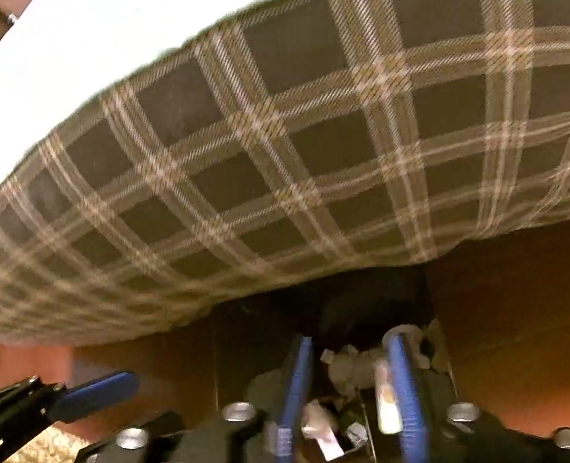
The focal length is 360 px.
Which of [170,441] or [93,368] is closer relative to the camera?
[170,441]

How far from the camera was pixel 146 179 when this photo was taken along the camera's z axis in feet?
0.412

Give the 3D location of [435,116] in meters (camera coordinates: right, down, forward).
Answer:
(0.047, -0.038, 0.104)

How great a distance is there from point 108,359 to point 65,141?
2.158 ft

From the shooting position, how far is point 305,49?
8.9cm

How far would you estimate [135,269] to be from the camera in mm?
171

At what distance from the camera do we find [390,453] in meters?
0.331

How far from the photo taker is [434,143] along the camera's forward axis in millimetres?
114

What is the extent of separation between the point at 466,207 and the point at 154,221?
138 mm

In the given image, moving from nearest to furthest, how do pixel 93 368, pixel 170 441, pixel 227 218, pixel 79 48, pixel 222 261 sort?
pixel 170 441 < pixel 79 48 < pixel 227 218 < pixel 222 261 < pixel 93 368

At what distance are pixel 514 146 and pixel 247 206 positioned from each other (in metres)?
0.106

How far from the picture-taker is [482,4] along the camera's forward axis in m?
0.071

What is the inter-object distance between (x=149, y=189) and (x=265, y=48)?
0.227 feet

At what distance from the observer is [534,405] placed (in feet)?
1.049

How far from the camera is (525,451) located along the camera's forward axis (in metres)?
0.051

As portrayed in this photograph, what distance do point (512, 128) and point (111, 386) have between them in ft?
0.781

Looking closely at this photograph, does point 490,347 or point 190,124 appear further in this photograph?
point 490,347

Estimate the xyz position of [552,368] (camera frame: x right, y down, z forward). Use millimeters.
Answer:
(332, 171, 332)

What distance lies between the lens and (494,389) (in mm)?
349

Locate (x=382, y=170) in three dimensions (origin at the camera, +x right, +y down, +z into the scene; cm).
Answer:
(3.5, -2.3, 12.5)

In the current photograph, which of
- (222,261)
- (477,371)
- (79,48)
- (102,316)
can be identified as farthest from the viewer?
(477,371)

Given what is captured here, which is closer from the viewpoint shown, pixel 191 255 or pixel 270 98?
pixel 270 98

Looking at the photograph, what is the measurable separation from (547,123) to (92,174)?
17.2cm
